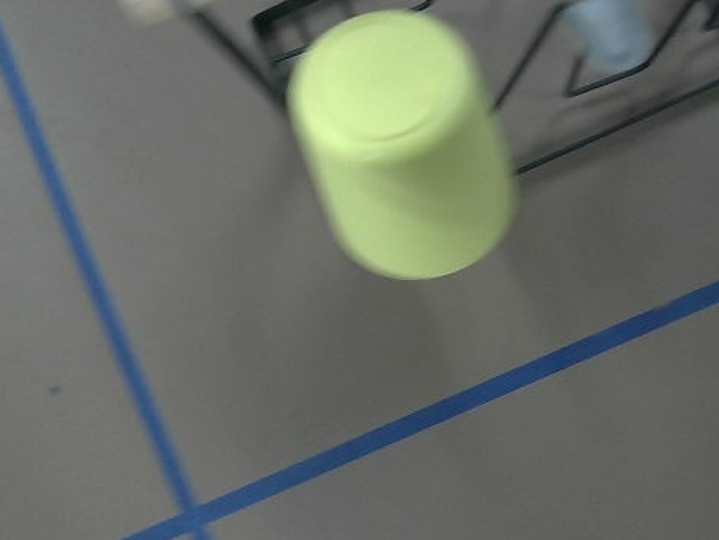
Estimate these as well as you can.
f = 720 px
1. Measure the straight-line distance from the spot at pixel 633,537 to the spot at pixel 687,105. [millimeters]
220
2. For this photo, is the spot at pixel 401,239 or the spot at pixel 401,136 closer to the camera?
spot at pixel 401,136
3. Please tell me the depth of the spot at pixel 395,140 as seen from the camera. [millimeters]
214
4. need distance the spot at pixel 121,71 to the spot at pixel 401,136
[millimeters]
250
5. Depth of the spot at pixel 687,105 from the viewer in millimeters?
362
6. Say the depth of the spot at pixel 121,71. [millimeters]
404
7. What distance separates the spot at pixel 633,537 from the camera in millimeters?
359
